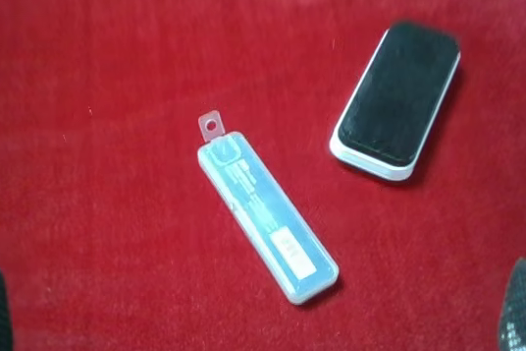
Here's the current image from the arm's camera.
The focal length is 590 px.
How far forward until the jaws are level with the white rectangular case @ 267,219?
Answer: 0.239m forward.
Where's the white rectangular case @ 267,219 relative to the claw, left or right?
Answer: Right!
